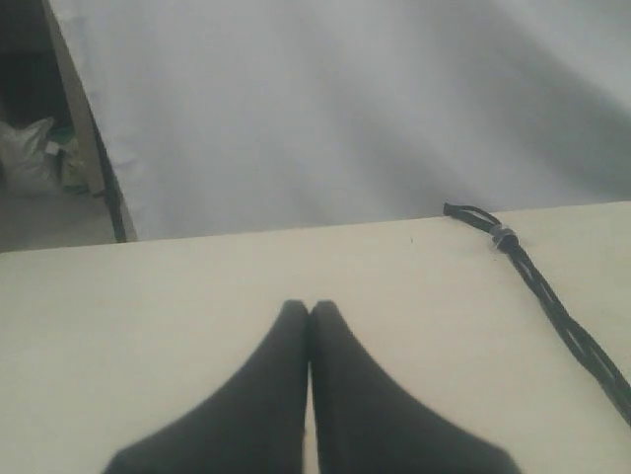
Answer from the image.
Input: what is distance between the spot at pixel (547, 431) and the white cloth backdrop at pixel (345, 110)
Output: Approx. 0.630 m.
